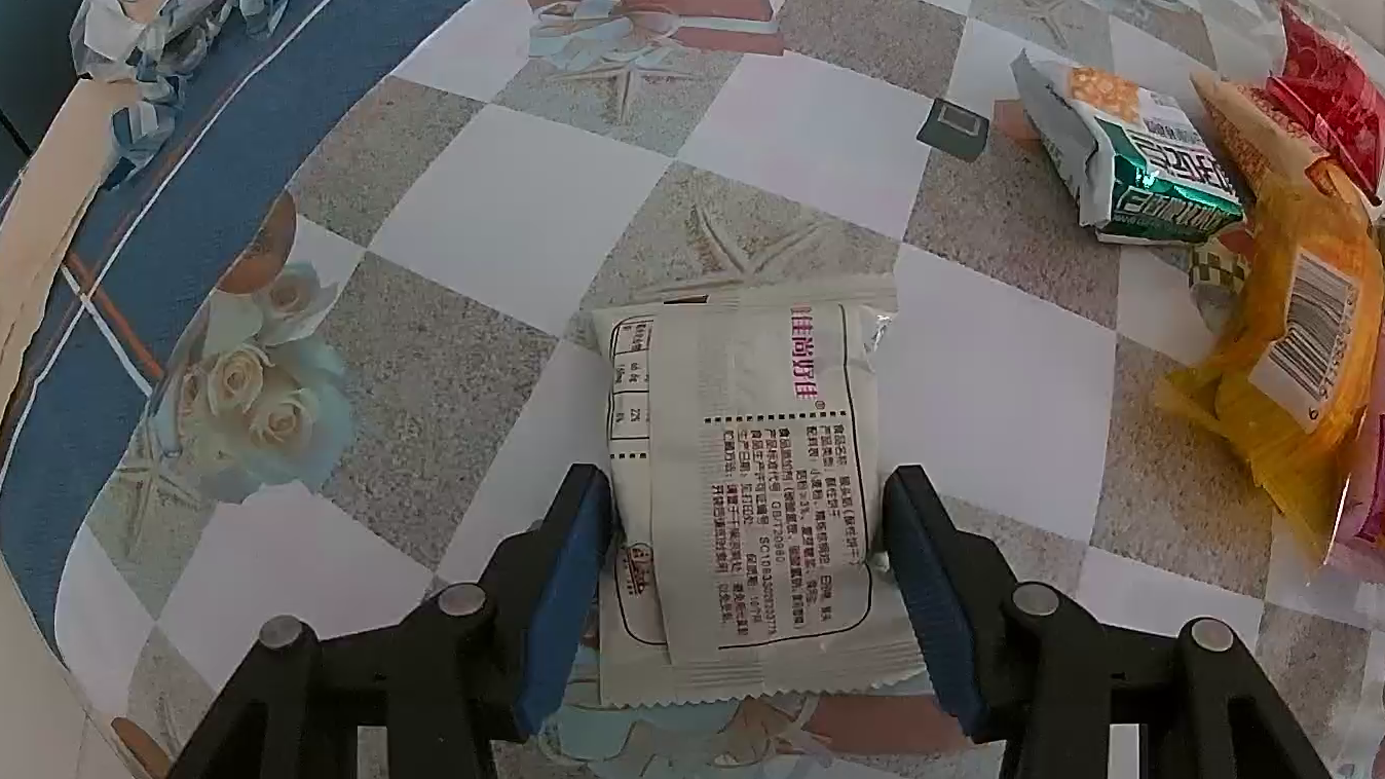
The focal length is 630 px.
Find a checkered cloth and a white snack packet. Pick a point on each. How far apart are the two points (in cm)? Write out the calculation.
Checkered cloth: at (392, 379), depth ≈ 13.5 cm
White snack packet: at (741, 411), depth ≈ 11.7 cm
Gap in the image plane ≈ 8.4 cm
Depth gap = 13.5 - 11.7 = 1.8 cm
Straight-line distance = sqrt(gap in the image plane^2 + depth gap^2) = sqrt(8.4^2 + 1.8^2) = 8.6 cm
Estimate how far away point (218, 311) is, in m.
0.140
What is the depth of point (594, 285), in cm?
15.0
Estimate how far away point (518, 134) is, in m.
0.174
